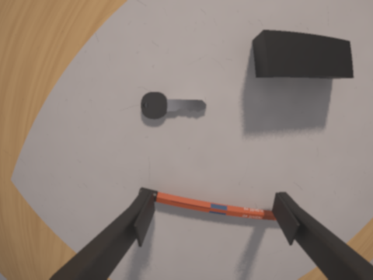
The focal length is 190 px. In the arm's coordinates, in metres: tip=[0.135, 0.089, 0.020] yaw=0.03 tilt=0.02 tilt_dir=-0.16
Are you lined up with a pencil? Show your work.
Pencil: at (210, 206)
Going straight down, the gripper lands at: (213, 194)
Offset right in the picture ≈ -0.002 m
Offset up in the picture ≈ -0.006 m
Picture right, in the arm's axes = (cos(yaw), sin(yaw)) = (cos(0.03), sin(0.03)) = (1.000, 0.030)
Picture up, in the arm's axes = (-sin(yaw), cos(yaw)) = (-0.030, 1.000)
Move = offset right × picture right + offset up × picture up = -0.002 × (1.000, 0.030) + (-0.006) × (-0.030, 1.000) = (-0.002, -0.006) m
Goal = tip + move = (0.135, 0.089) + (-0.002, -0.006) = (0.133, 0.083) m
Length of the move = √((-0.002)² + (-0.006)²) = 0.006 m
Lined up (within 0.02 m)? 0.006 < 0.02, so yes
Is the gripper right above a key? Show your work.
Key: at (166, 105)
Going straight down, the gripper lands at: (213, 194)
Offset right in the picture ≈ -0.033 m
Offset up in the picture ≈ 0.067 m
Picture right, in the arm's axes = (cos(yaw), sin(yaw)) = (cos(0.03), sin(0.03)) = (1.000, 0.030)
Picture up, in the arm's axes = (-sin(yaw), cos(yaw)) = (-0.030, 1.000)
Move = offset right × picture right + offset up × picture up = -0.033 × (1.000, 0.030) + 0.067 × (-0.030, 1.000) = (-0.035, 0.066) m
Goal = tip + move = (0.135, 0.089) + (-0.035, 0.066) = (0.100, 0.155) m
Length of the move = √((-0.035)² + 0.066²) = 0.075 m
Lined up (within 0.02 m)? 0.075 ≥ 0.02, so no
